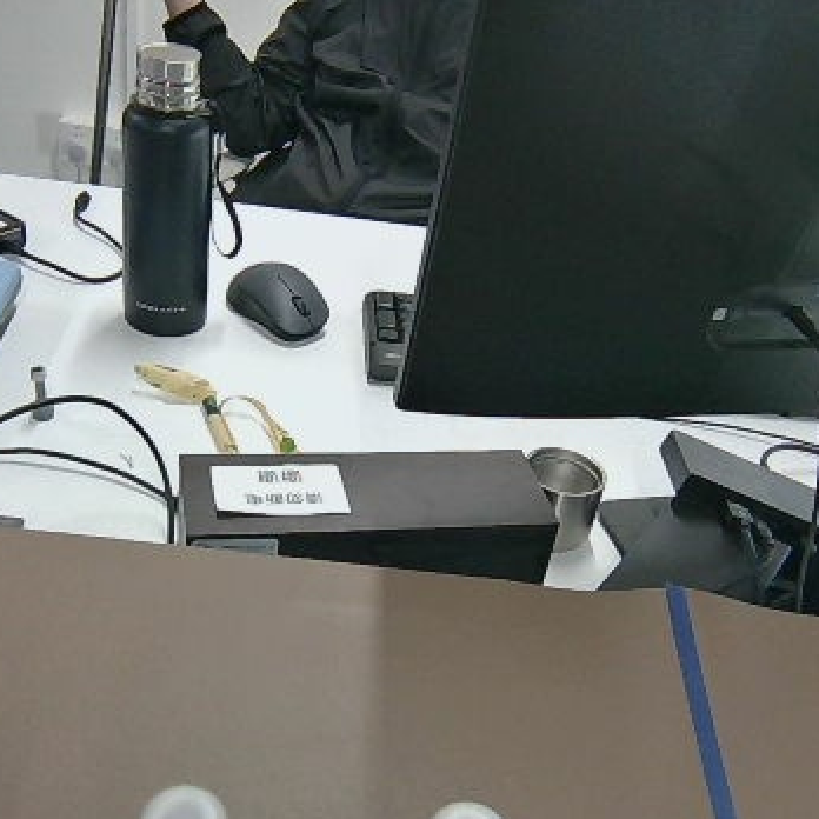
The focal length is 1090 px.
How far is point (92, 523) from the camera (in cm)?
71.7
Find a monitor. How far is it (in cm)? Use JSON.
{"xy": [711, 109], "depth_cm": 53.1}
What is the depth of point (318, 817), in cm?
43.0
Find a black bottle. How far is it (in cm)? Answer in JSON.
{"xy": [168, 121], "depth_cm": 82.4}
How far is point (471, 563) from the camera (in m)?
0.669
